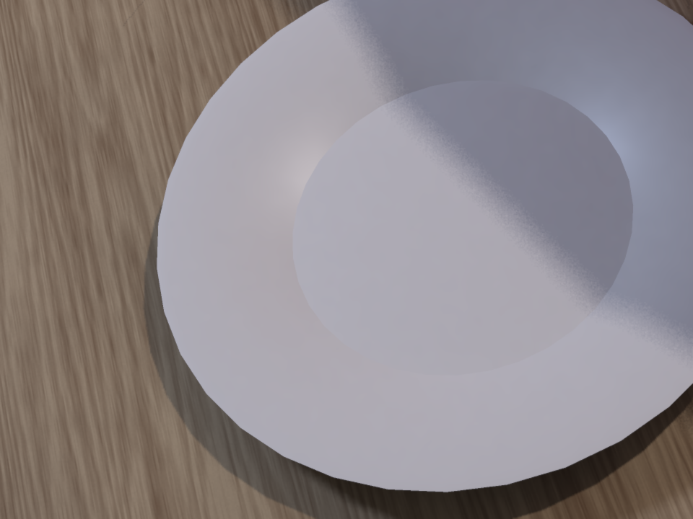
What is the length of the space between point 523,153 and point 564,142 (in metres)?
0.01

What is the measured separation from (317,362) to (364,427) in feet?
0.09

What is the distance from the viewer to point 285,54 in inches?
18.65

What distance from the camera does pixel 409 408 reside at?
16.03 inches

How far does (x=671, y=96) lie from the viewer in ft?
1.43

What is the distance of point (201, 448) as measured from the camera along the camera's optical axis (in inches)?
16.81

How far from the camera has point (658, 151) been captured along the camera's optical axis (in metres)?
0.43

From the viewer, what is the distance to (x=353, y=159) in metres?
0.46

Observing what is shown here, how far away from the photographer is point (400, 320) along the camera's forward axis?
1.405 feet

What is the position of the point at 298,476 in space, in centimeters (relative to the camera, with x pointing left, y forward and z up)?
(1.3, 41.6, -6.0)

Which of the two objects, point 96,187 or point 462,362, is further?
point 96,187

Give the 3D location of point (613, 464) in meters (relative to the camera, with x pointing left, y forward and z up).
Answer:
(-0.071, 0.396, -0.054)

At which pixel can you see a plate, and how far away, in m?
(441, 236), 0.439 m

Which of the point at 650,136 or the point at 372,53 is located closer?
the point at 650,136

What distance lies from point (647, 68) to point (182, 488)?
7.17 inches

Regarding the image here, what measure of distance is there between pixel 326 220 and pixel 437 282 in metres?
0.04

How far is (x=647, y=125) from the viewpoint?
1.430ft
